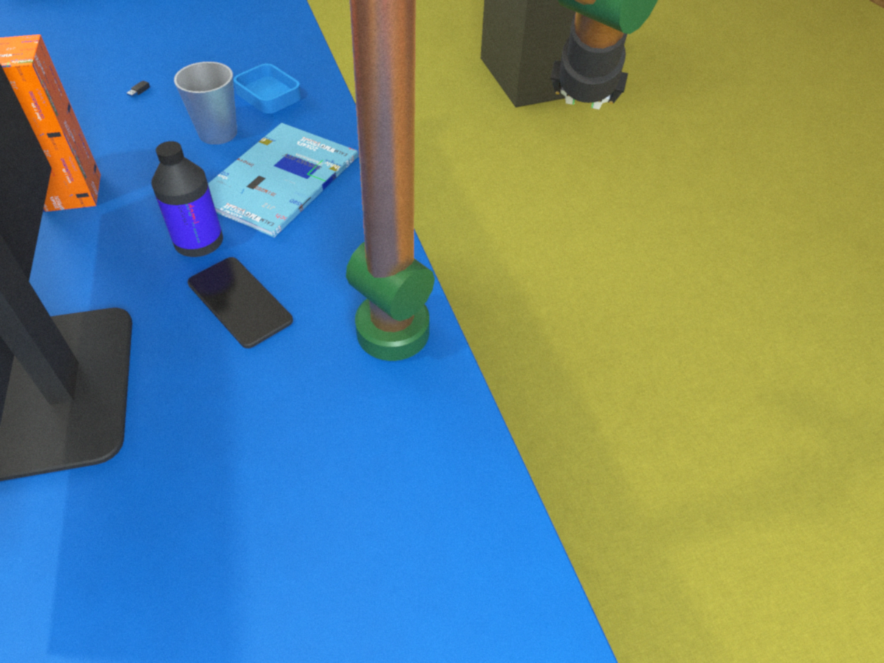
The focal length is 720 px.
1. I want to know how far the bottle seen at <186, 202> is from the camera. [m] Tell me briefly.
Around 0.892 metres.
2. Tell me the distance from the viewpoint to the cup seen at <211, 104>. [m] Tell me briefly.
Somewhere near 1.056 metres.
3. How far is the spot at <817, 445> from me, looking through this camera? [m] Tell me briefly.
Somewhere near 1.824 metres.
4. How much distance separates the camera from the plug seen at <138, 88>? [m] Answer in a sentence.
I'd say 1.196 metres.
